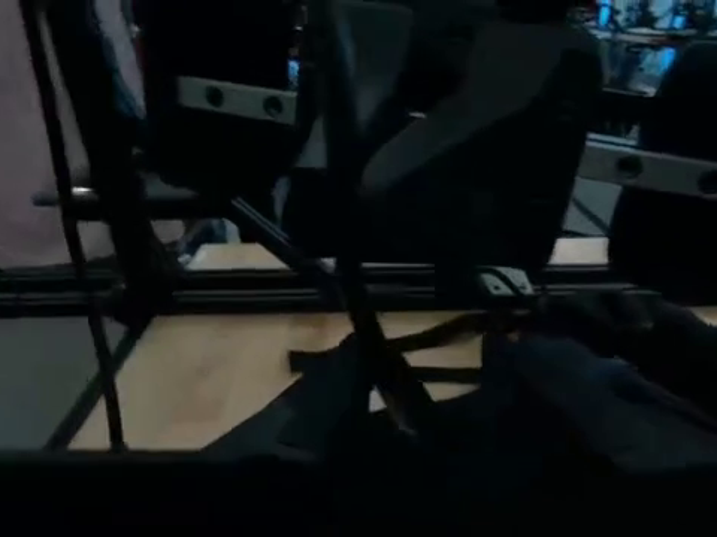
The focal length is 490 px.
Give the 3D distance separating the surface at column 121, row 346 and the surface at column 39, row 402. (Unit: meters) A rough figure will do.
I'd say 0.09 m.
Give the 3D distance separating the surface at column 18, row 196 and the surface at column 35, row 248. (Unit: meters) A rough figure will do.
I'd say 0.24 m.
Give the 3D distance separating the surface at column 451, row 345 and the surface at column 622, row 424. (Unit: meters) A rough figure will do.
I'd say 0.45 m.
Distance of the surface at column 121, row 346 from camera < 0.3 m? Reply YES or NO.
NO
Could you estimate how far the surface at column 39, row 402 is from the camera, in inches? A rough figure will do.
18 in from the camera.
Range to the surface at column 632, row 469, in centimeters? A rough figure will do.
Maybe 5 cm.
